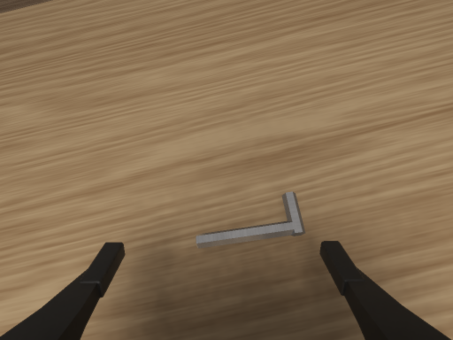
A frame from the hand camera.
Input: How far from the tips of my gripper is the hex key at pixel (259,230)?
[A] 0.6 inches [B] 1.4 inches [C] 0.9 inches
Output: [B] 1.4 inches
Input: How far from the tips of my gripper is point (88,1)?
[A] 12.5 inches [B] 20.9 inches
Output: [A] 12.5 inches
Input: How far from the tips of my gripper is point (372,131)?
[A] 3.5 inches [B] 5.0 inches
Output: [B] 5.0 inches
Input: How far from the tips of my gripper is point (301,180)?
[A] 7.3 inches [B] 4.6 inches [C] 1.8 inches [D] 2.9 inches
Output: [D] 2.9 inches
